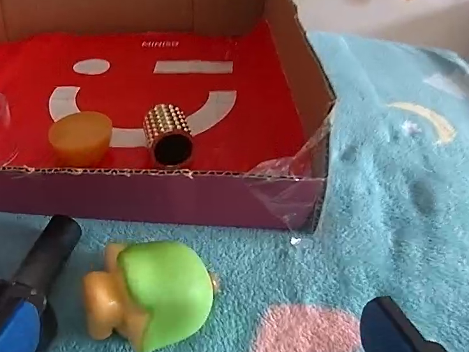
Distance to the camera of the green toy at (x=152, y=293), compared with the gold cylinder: closer.
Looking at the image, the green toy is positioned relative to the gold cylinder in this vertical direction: down.
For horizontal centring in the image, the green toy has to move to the right.
